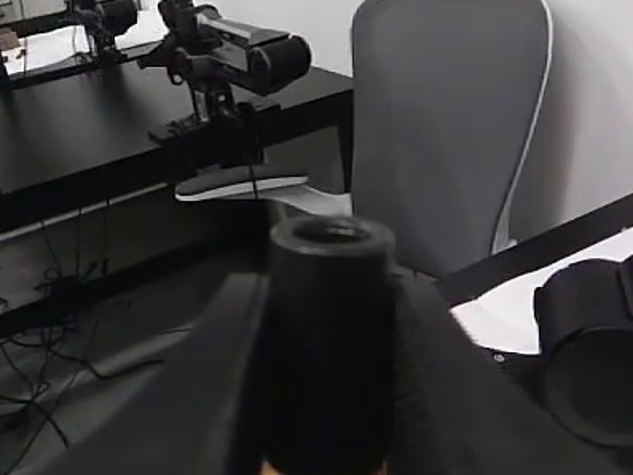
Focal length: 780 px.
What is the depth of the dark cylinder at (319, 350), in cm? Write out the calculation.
Real size ≈ 1.6 cm
Edges: (271, 350), (392, 352)
Apparent size = √((392 - 271)² + (352 - 350)²) = 121 px
Depth = focal length × real size / apparent size = 780 × 1.6 / 121 = 10.3 cm
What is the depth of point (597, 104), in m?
1.130
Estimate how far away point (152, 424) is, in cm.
7.6
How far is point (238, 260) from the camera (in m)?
2.498
